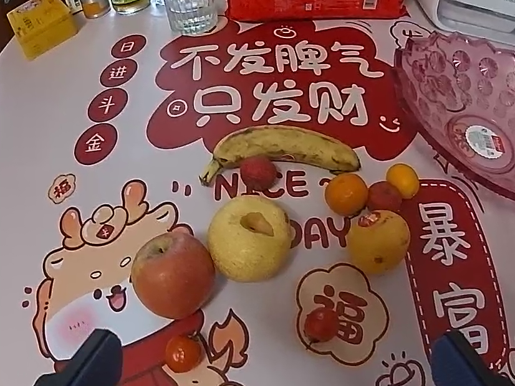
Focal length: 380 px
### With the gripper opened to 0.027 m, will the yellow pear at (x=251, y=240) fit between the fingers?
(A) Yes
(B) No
B

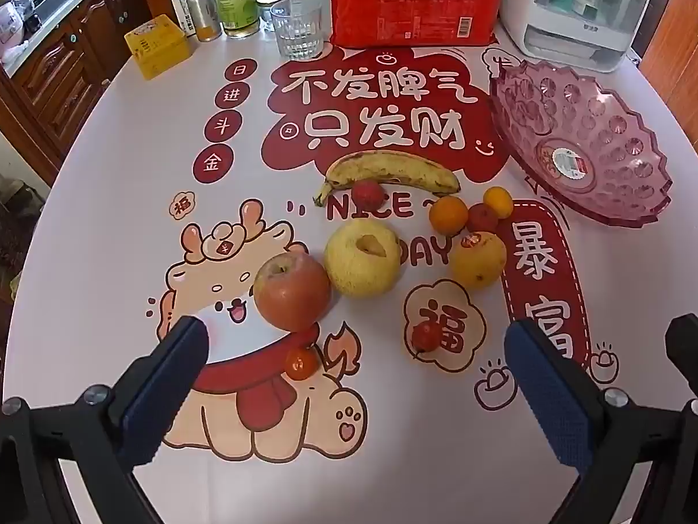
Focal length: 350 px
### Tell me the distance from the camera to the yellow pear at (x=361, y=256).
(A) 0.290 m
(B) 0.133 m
A

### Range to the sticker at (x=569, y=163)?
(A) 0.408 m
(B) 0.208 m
A

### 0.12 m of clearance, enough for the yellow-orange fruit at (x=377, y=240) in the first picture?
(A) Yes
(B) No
A

